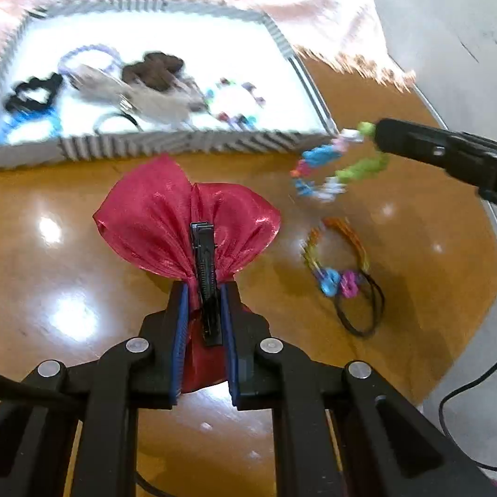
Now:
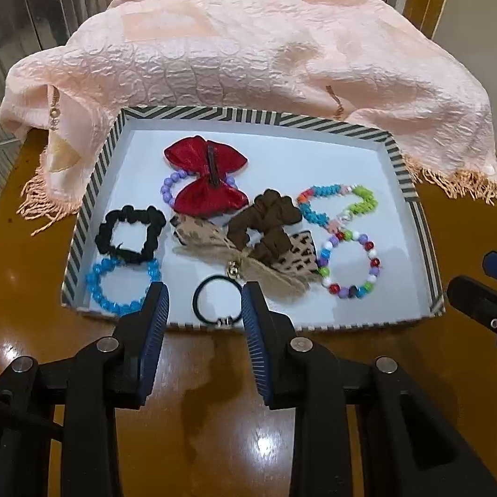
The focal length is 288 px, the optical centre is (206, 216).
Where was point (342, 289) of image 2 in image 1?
[231, 117]
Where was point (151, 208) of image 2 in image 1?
[52, 75]
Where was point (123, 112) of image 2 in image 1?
[27, 13]
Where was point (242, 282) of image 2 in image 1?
[135, 115]
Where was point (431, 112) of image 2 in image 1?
[308, 0]
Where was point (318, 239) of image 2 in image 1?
[203, 84]
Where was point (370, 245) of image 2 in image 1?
[253, 88]
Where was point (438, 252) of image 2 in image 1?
[326, 103]
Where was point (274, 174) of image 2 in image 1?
[160, 44]
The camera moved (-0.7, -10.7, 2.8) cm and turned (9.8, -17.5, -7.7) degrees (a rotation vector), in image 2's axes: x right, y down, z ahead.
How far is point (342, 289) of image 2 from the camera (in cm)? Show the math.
Match in image 1: (231, 117)
Lens distortion: too large to triangulate
Depth by eye ≈ 22.7 cm
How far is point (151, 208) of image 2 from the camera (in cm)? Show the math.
Match in image 1: (52, 75)
Lens distortion: too large to triangulate
Depth by eye ≈ 26.0 cm
